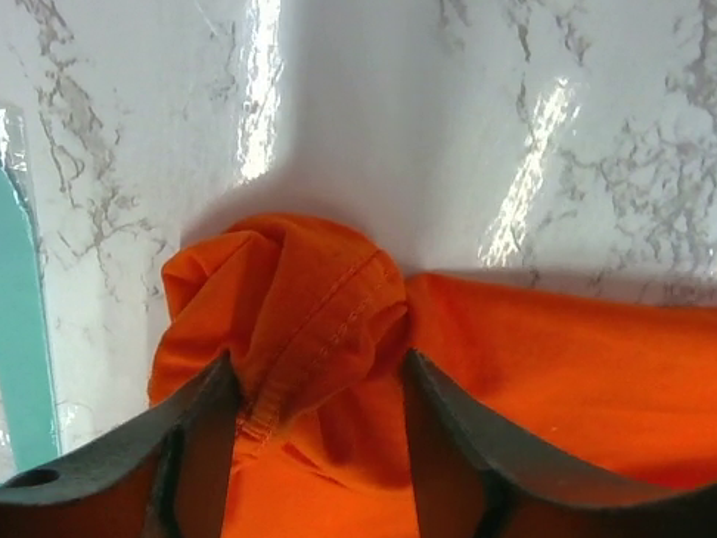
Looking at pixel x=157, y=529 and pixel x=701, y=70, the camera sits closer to pixel x=157, y=529.
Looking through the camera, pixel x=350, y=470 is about 161 mm away.
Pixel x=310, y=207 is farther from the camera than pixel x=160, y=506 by 82 mm.
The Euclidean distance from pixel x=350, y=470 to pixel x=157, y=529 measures 92 mm.
